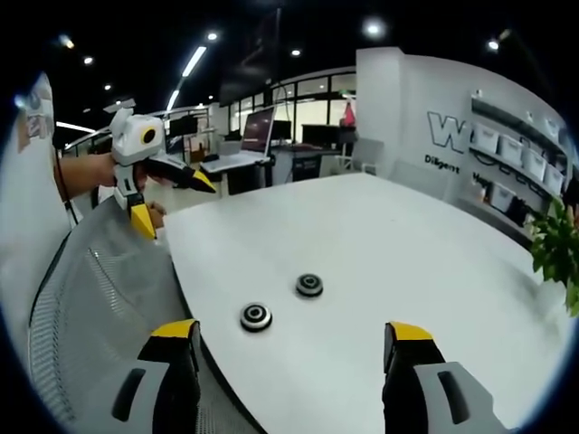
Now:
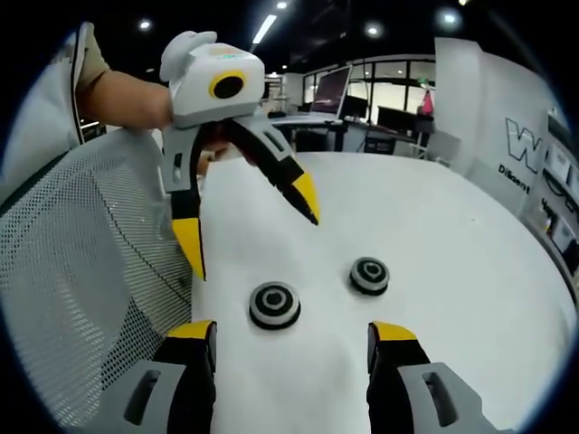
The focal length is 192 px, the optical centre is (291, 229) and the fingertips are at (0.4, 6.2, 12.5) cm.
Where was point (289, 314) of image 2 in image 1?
[265, 320]
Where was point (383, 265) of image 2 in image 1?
[317, 277]
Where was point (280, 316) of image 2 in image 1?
[260, 322]
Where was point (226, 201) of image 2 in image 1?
[184, 251]
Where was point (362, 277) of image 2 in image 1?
[304, 287]
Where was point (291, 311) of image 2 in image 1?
[267, 318]
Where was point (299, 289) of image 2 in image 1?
[267, 302]
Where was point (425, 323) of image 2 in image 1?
[361, 312]
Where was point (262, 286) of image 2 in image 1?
[246, 306]
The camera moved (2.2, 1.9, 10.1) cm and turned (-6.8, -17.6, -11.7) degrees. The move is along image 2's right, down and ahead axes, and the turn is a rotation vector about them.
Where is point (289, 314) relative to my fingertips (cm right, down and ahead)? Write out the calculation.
Match in image 1: (265, 320)
Lens distortion: too large to triangulate
Estimated depth ≈ 14.4 cm
Right of the camera ≈ -0.2 cm
Down from the camera ≈ 6.8 cm
From the fingertips = (right, down, depth) − fingertips = (-0.2, 6.8, 14.4) − (0.4, 6.2, 12.5) = (-0.6, 0.6, 1.9) cm
Would closing now pinch that exact spot? no
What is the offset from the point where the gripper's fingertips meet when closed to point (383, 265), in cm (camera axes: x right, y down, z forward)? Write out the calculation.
Match in image 1: (317, 277)
Lens distortion: too large to triangulate
Estimated depth ≈ 18.6 cm
Right of the camera ≈ 9.7 cm
Down from the camera ≈ 3.8 cm
From the fingertips = (right, down, depth) − fingertips = (9.7, 3.8, 18.6) − (0.4, 6.2, 12.5) = (9.3, -2.4, 6.1) cm
Would closing now pinch that exact spot? no
